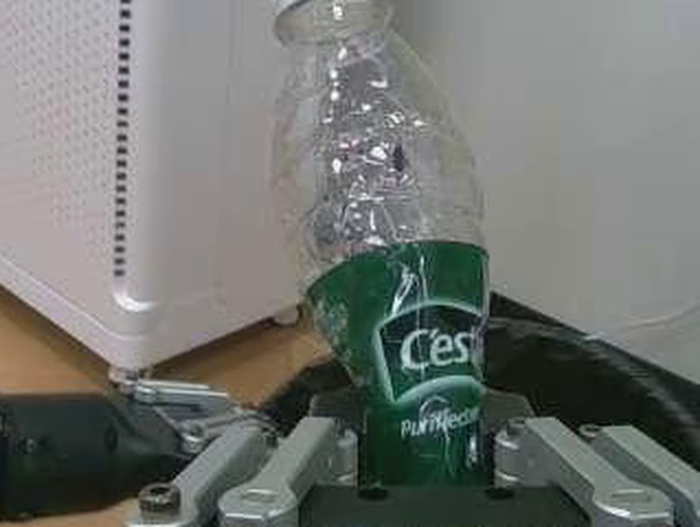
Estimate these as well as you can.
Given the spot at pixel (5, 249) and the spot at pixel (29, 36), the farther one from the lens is the spot at pixel (5, 249).
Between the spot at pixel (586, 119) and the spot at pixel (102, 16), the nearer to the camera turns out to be the spot at pixel (102, 16).
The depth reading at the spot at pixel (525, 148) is 117.0 centimetres.
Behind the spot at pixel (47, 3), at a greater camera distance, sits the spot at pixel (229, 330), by 17.8 centimetres.
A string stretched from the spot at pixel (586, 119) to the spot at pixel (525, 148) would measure 10.2 centimetres.
